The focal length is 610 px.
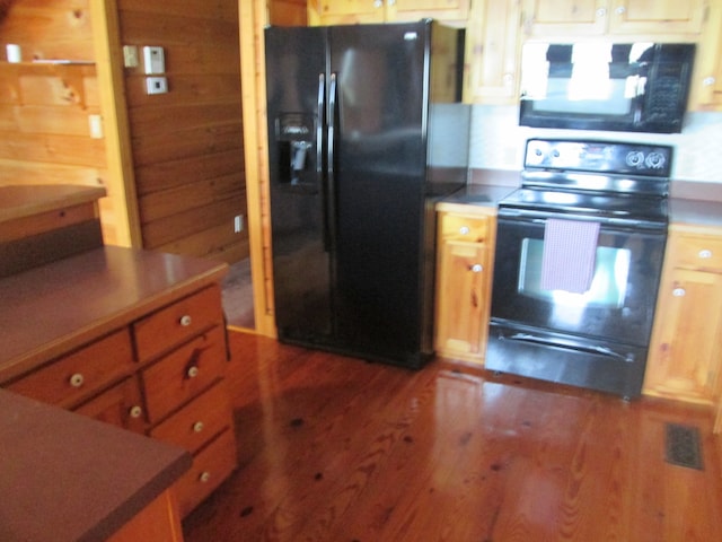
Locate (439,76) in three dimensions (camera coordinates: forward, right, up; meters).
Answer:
(2.73, 0.35, 0.87)

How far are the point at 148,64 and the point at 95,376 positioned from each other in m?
2.41

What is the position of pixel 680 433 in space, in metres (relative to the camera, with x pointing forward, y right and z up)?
(2.57, 1.34, -0.68)

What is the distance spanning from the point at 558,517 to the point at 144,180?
2.82 m

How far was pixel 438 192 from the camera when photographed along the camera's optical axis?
2.94m

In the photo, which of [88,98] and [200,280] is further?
[88,98]

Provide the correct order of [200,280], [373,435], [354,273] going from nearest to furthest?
[200,280] → [373,435] → [354,273]

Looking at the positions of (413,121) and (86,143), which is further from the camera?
(86,143)

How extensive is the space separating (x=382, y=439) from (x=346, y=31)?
1770 millimetres

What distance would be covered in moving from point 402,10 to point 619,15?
3.23 ft

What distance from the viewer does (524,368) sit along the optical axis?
296cm

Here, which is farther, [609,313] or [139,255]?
[609,313]

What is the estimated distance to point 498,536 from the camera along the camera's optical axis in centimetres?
199

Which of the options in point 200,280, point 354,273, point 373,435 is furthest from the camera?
point 354,273

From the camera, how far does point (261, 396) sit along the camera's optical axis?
9.36 feet

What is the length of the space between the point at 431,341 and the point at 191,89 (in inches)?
87.4

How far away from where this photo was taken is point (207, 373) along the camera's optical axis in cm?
204

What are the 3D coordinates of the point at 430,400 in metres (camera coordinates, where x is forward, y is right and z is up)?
(2.82, 0.32, -0.59)

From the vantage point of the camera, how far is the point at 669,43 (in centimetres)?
257

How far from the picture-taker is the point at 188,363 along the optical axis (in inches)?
76.6

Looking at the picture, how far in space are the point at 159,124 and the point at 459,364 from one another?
223 centimetres

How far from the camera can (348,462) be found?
237cm

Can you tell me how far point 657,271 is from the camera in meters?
2.60
